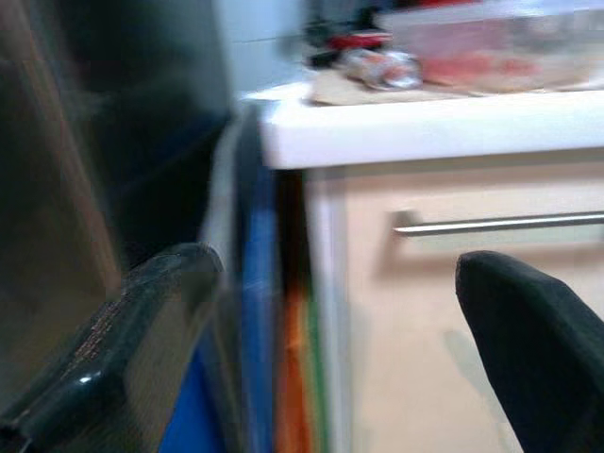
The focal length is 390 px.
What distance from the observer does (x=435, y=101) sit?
0.870ft

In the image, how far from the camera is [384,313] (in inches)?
14.22

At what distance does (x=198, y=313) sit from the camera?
3.49 inches

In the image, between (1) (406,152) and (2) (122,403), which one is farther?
(1) (406,152)

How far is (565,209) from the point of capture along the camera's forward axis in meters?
0.30

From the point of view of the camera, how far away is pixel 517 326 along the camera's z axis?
75 mm

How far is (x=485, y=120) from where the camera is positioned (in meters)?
0.26

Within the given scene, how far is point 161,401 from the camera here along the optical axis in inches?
2.73

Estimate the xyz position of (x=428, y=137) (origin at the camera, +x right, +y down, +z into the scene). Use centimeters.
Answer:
(8.6, -6.1, 26.8)

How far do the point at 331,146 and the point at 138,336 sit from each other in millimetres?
227

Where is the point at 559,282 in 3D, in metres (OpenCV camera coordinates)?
(0.048, 0.011, 0.072)

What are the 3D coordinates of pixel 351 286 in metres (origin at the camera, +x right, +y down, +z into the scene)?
(0.041, 0.056, 0.344)

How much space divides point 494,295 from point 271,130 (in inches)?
8.33

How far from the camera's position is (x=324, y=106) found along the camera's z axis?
0.28 meters

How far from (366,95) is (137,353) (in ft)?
0.90

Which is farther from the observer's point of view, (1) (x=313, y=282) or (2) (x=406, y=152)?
(1) (x=313, y=282)

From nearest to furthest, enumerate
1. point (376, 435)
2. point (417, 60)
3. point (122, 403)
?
point (122, 403)
point (417, 60)
point (376, 435)

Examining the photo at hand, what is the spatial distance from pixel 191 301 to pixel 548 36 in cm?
31.6

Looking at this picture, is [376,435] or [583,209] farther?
[376,435]

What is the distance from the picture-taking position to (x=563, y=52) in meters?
0.28

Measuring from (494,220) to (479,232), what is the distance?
0.02 m

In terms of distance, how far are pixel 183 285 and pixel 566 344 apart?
2.76 inches

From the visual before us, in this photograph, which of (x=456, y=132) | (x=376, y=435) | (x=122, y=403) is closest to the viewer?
(x=122, y=403)
